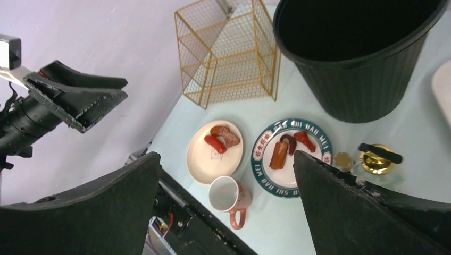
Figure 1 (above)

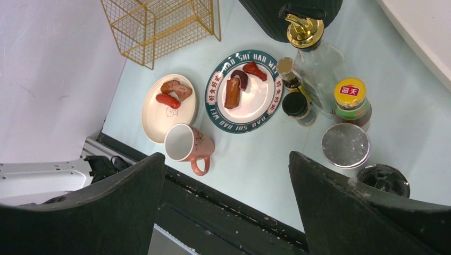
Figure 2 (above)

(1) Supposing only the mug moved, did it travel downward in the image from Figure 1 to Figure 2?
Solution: no
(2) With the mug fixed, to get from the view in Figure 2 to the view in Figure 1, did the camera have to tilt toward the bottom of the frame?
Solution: no
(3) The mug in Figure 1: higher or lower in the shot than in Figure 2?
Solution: lower
